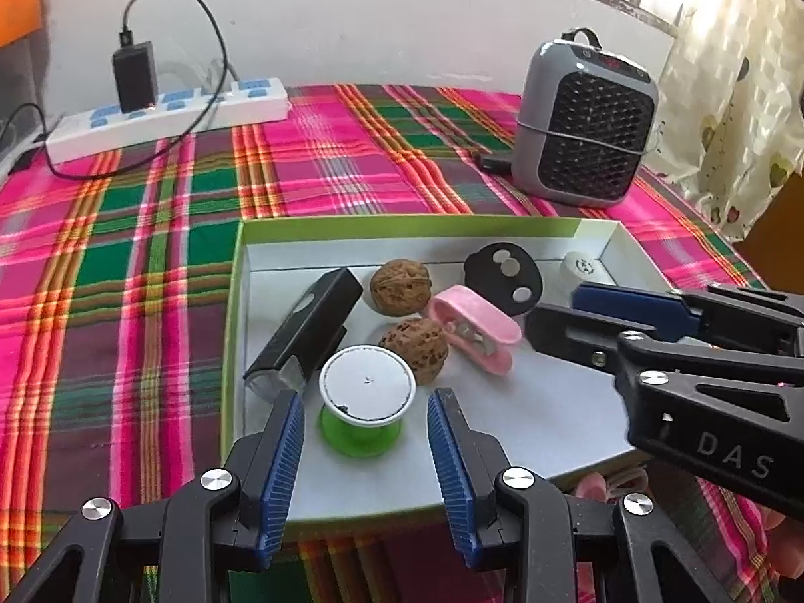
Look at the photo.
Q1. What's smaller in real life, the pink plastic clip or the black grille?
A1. the pink plastic clip

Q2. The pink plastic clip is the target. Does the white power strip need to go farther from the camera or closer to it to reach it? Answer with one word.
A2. closer

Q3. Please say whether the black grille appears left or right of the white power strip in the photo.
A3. right

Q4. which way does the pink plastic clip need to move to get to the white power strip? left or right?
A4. left

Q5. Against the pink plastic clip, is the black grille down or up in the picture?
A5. up

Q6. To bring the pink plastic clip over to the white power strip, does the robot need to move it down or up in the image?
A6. up

